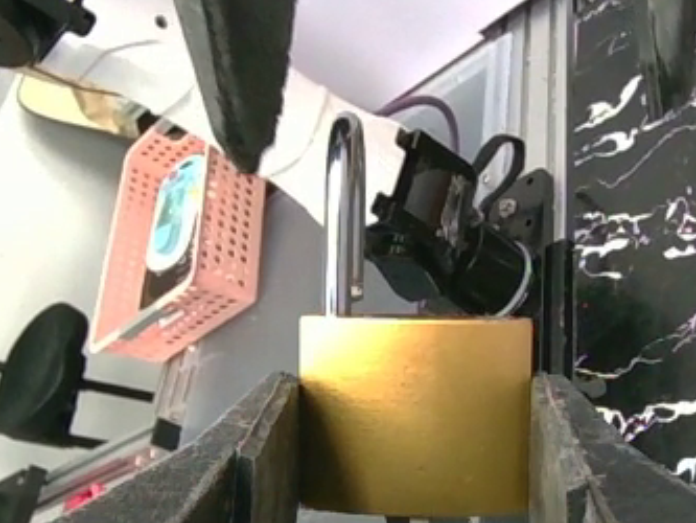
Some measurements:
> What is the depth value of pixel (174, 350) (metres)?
1.034 m
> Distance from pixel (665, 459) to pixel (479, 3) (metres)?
0.488 m
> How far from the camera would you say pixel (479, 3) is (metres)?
0.816 m
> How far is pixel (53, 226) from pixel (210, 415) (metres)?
1.855 m
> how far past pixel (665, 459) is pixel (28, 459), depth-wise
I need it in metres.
1.738 m
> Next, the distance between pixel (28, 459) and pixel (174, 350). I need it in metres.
1.345 m
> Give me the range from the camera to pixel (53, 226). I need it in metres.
2.632 m
